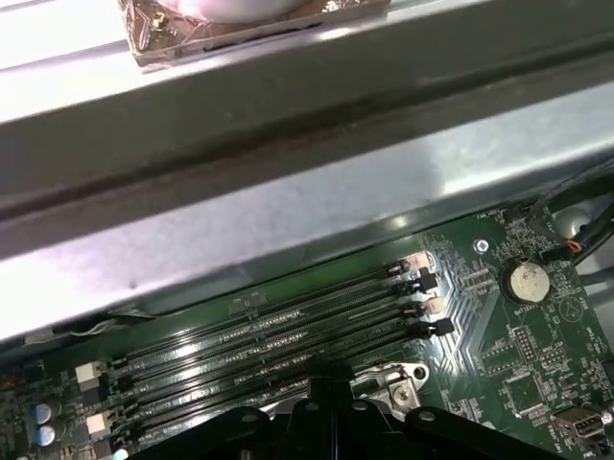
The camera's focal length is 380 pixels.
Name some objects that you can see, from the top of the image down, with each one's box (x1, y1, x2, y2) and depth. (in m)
shiny brown foil box: [119, 0, 390, 66], 0.219 m
black cable: [527, 157, 614, 248], 0.198 m
black cable: [574, 201, 614, 243], 0.207 m
green circuit board: [0, 210, 612, 460], 0.182 m
black cable: [574, 224, 614, 265], 0.205 m
white round object: [509, 263, 551, 303], 0.184 m
black cable: [579, 266, 614, 286], 0.211 m
black memory slot: [130, 289, 395, 383], 0.178 m
black memory slot: [129, 297, 399, 401], 0.176 m
black memory slot: [141, 316, 406, 427], 0.173 m
black memory slot: [138, 326, 407, 448], 0.174 m
white round object: [33, 403, 52, 425], 0.159 m
white round object: [35, 426, 56, 447], 0.157 m

